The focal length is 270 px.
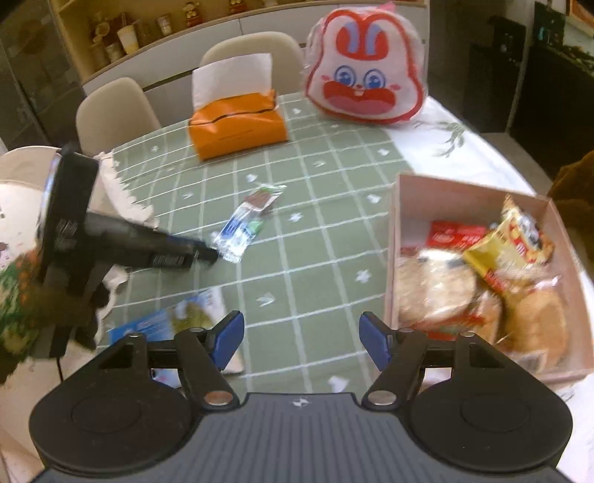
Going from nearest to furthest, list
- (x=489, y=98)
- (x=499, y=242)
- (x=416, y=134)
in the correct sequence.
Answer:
(x=499, y=242)
(x=416, y=134)
(x=489, y=98)

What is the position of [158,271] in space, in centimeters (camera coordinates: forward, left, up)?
(31.0, 17.4, -2.5)

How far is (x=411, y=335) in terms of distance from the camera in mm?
90

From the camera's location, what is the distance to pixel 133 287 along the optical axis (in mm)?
301

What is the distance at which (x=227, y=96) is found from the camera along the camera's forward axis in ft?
1.259

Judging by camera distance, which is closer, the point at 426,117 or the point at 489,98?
the point at 426,117

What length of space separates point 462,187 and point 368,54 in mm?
265

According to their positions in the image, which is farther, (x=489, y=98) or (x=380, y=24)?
(x=489, y=98)

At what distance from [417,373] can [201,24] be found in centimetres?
133.9

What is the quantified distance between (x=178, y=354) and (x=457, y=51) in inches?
102.62

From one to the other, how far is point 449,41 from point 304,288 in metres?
2.562

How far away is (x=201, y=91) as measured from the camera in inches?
14.98

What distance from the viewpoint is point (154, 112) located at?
108.1 centimetres

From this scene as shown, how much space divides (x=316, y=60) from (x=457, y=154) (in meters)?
0.278

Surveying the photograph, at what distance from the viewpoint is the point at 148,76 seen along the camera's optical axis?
94.9 cm

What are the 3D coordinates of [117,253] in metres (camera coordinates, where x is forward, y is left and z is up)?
(0.185, 0.144, -0.002)

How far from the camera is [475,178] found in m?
0.331

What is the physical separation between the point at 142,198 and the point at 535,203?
55.7cm

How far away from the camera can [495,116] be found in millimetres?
1620

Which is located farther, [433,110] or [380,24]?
[433,110]

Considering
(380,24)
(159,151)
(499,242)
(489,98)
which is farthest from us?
(489,98)

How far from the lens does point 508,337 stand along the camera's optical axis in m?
0.179

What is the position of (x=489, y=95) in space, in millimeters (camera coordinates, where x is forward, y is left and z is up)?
(1484, -1434, 1172)
